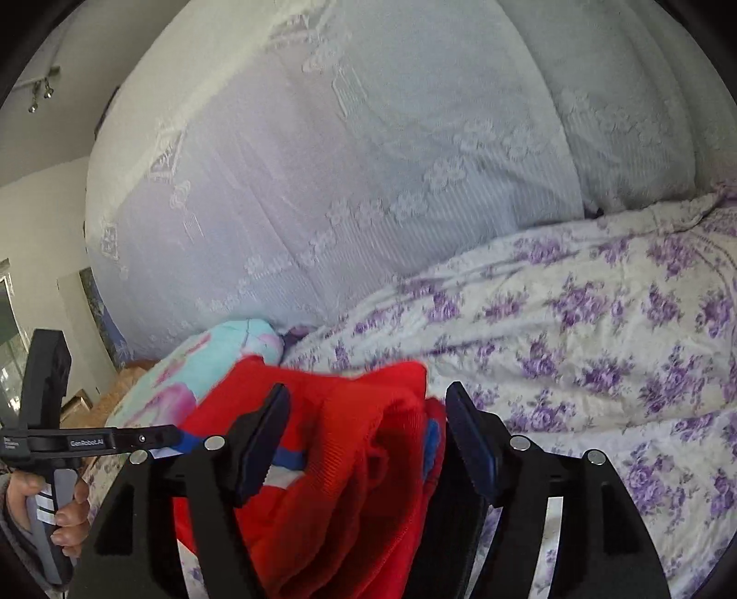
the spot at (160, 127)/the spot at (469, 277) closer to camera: the spot at (469, 277)
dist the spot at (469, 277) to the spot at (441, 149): 14.7 centimeters
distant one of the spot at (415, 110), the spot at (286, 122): the spot at (286, 122)
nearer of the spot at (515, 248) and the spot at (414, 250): the spot at (515, 248)
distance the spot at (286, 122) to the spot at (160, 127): 42.9 centimeters
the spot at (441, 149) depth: 26.7 centimeters
